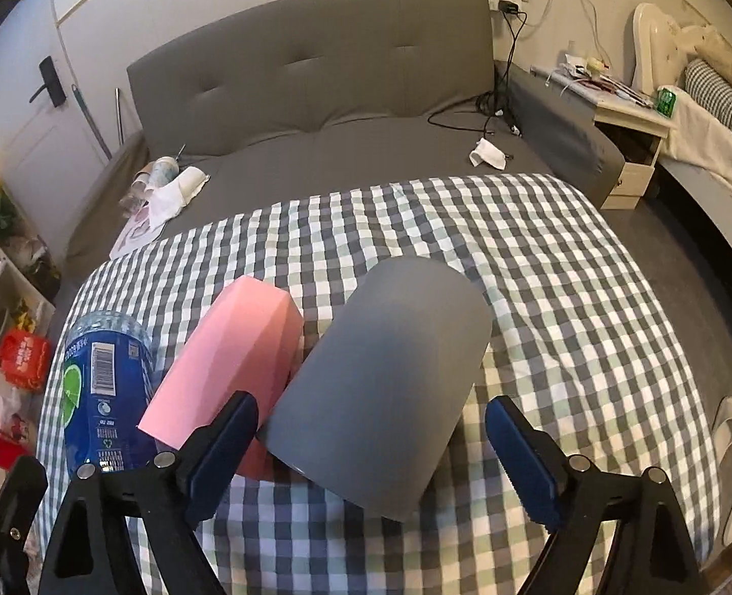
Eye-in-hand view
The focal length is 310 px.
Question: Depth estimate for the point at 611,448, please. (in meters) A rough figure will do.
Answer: 0.12 m.

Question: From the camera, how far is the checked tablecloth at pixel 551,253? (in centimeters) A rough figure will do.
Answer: 21 cm.

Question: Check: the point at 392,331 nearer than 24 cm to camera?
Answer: Yes.

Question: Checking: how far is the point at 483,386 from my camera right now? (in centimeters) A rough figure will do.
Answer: 16 cm.

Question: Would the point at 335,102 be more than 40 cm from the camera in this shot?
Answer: Yes.

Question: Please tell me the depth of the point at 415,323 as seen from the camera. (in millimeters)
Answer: 111 mm.

